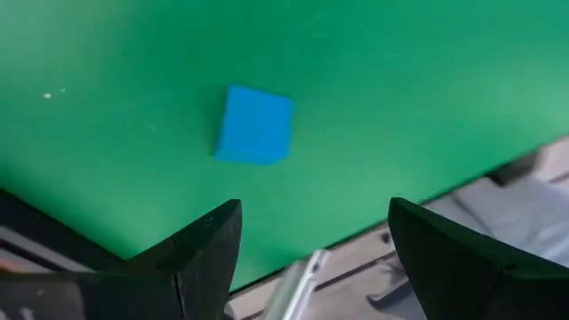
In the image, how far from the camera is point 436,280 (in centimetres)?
7.6

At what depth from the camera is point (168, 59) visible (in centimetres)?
11.7

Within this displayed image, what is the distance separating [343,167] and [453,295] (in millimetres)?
104

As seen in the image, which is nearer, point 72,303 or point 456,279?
point 72,303

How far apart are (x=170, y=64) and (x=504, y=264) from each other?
12.6 centimetres

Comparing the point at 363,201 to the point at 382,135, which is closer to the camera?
the point at 382,135

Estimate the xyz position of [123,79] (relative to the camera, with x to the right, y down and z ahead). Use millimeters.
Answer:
(-67, -34, 117)

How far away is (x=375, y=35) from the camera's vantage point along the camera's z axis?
0.419 feet

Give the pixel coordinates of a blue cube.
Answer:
(255, 124)

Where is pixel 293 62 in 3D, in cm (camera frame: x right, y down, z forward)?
(0.3, -4.5, 12.8)

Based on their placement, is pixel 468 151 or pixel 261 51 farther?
pixel 468 151

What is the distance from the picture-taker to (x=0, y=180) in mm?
131

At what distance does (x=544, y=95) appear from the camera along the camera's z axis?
0.538 feet

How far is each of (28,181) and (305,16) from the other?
14.7 cm

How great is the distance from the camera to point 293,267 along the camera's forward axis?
0.206 meters

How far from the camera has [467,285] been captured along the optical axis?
2.58 inches

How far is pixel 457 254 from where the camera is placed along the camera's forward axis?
69 mm

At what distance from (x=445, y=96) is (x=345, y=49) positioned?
0.067m
